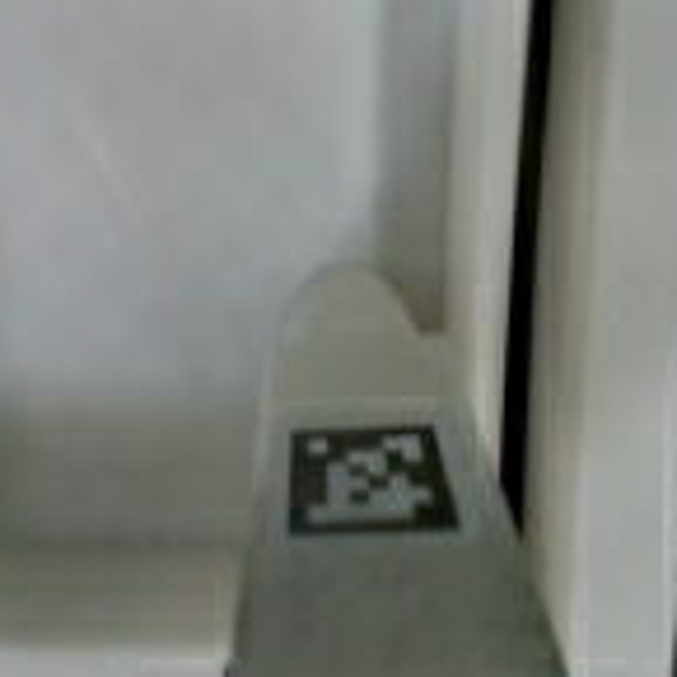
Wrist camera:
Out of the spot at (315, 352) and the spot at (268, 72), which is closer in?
The spot at (315, 352).
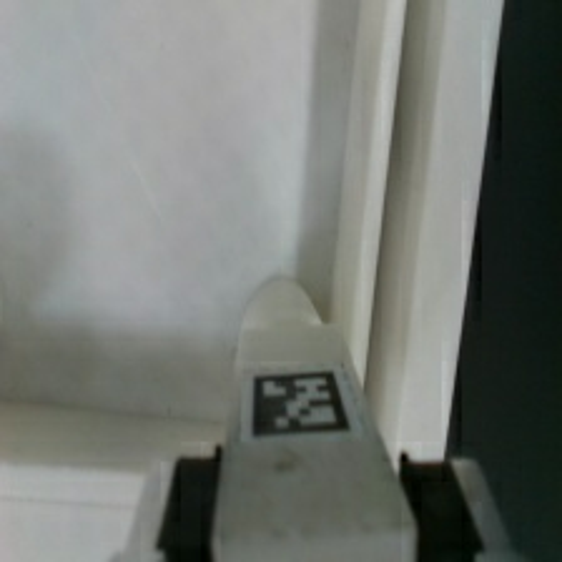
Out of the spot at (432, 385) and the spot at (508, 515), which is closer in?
The spot at (432, 385).
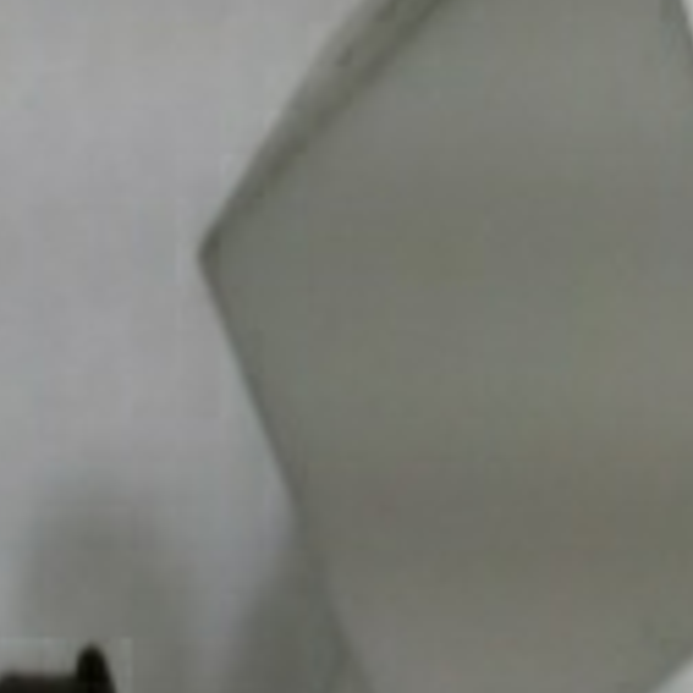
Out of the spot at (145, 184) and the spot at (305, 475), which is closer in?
The spot at (305, 475).
